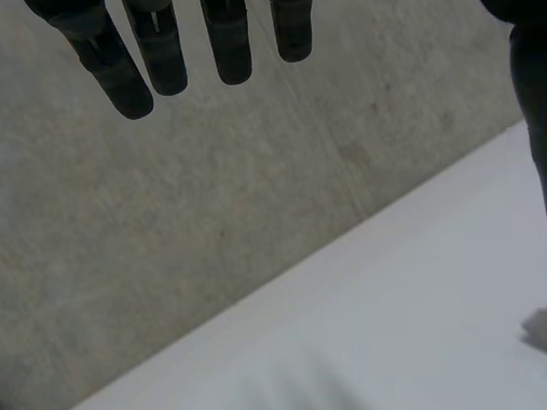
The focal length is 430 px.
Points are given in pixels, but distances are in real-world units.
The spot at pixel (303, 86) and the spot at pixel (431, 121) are 9.0 in apart.
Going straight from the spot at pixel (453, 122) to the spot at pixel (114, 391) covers 25.9 in.
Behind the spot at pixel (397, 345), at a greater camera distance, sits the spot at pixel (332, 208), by 12.7 in.
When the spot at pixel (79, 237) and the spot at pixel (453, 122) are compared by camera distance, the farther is the spot at pixel (453, 122).
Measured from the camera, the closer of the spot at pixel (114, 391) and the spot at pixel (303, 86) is the spot at pixel (114, 391).
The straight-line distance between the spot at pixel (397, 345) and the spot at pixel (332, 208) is 13.4 in.
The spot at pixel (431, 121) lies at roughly 27.4 in from the camera.
